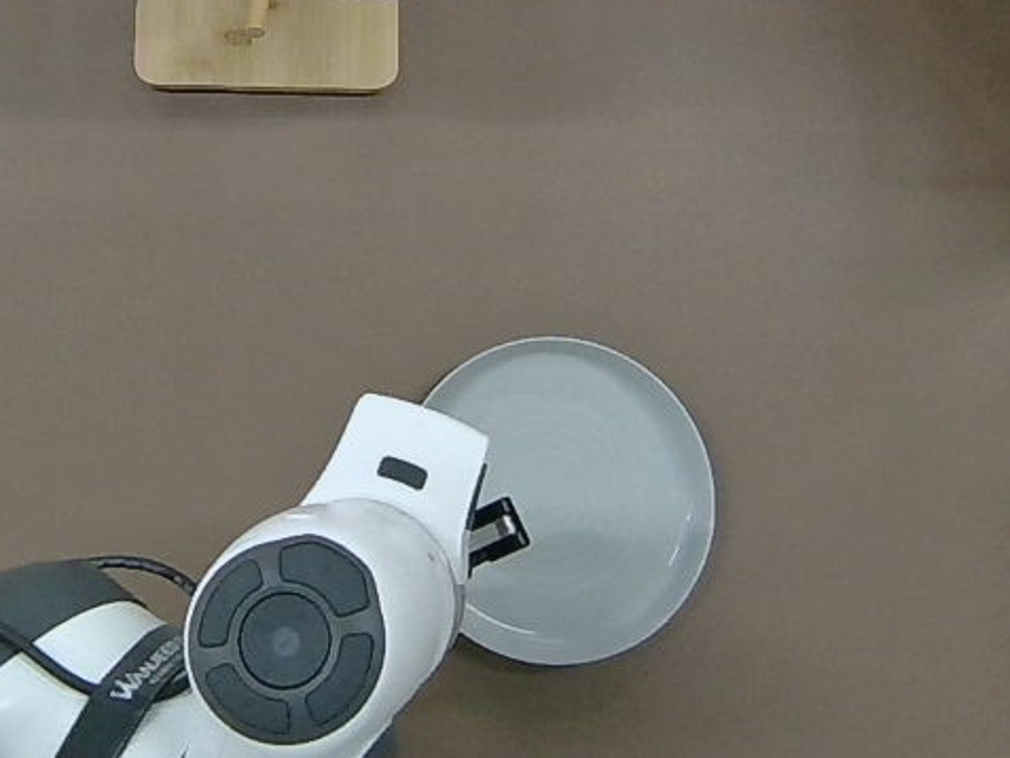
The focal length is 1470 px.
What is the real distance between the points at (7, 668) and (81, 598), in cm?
4.1
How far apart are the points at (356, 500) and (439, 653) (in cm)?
7.1
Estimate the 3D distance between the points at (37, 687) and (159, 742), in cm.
5.1
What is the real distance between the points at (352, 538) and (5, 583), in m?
0.150
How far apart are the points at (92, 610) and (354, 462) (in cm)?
13.8
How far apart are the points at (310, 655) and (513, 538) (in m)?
0.260
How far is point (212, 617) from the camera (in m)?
0.509
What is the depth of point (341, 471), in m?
0.653
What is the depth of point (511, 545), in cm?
74.2
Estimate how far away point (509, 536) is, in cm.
74.2
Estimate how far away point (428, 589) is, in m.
0.561
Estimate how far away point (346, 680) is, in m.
0.498
